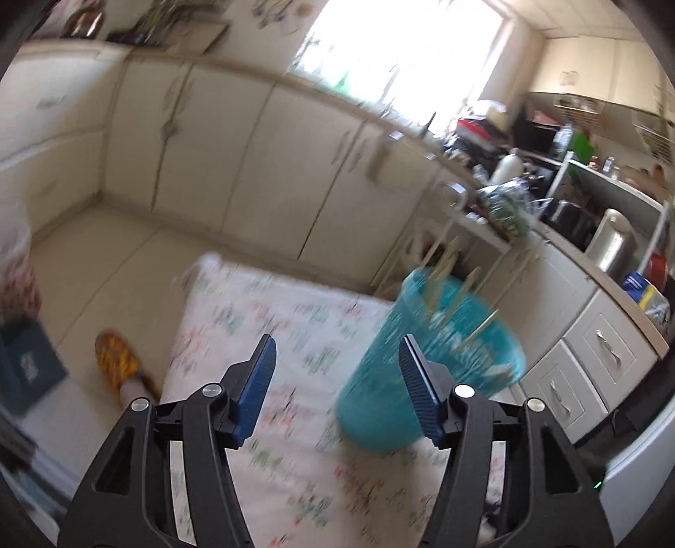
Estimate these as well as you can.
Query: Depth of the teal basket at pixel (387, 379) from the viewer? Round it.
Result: 19 cm
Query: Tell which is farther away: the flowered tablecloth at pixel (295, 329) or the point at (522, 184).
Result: the point at (522, 184)
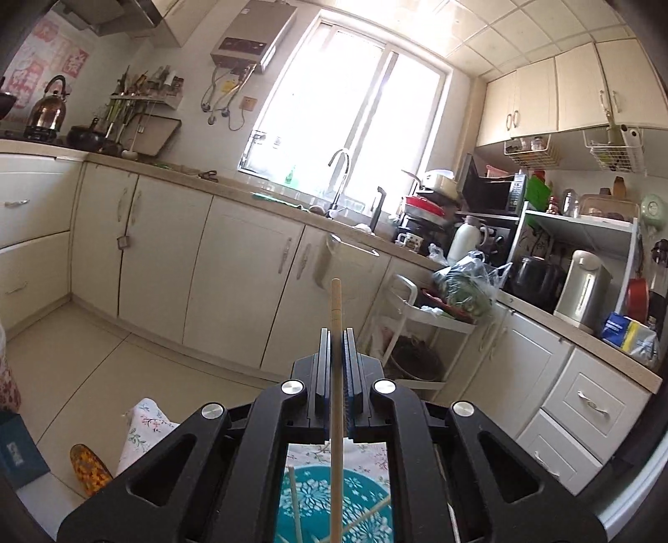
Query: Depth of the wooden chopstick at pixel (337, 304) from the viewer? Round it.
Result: 14 cm
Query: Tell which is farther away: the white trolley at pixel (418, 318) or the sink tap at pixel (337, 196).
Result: the sink tap
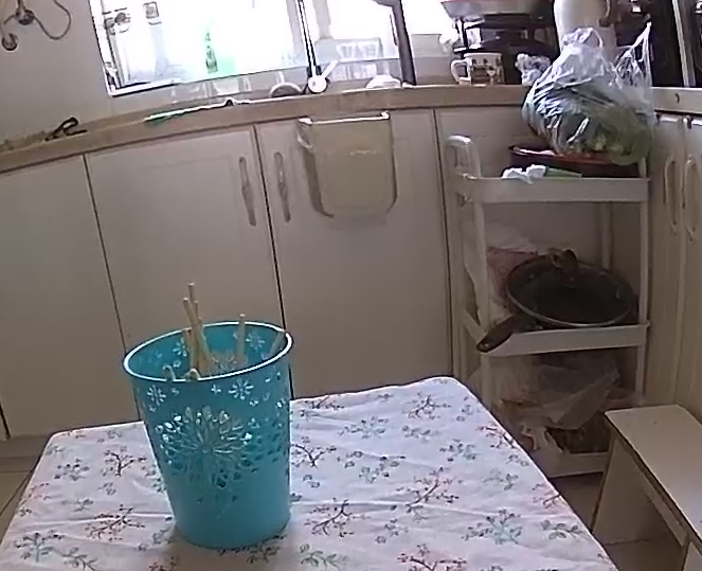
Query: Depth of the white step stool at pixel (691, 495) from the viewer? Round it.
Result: 80 cm
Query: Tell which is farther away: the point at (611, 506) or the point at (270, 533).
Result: the point at (611, 506)
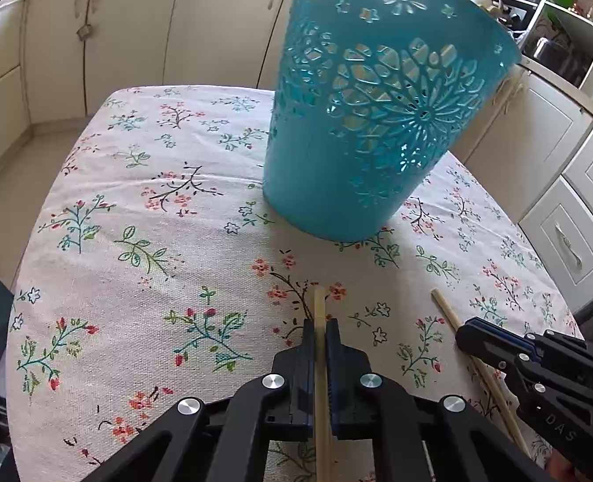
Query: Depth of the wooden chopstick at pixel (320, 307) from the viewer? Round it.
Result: 14 cm
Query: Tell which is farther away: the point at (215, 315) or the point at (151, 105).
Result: the point at (151, 105)
